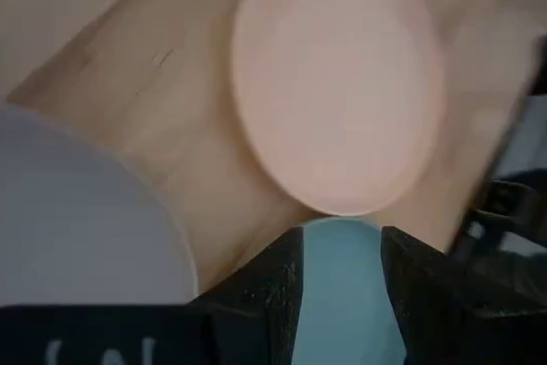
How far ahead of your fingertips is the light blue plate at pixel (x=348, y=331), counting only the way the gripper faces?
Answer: 12.4 cm
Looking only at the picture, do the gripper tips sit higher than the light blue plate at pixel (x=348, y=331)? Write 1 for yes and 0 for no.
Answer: 1
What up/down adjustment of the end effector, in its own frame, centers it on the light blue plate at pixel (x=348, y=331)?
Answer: down 15.7 cm
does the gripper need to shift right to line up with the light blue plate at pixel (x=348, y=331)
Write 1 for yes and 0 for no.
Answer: 1
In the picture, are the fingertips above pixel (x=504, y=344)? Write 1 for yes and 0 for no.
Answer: 1
